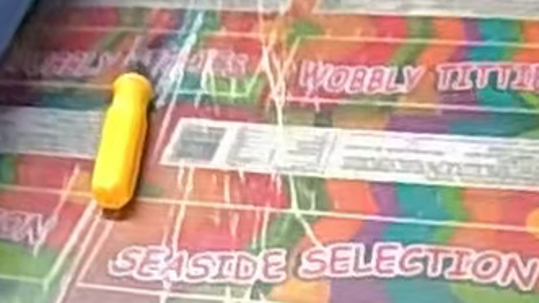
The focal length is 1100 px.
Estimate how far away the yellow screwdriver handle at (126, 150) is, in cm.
42.9
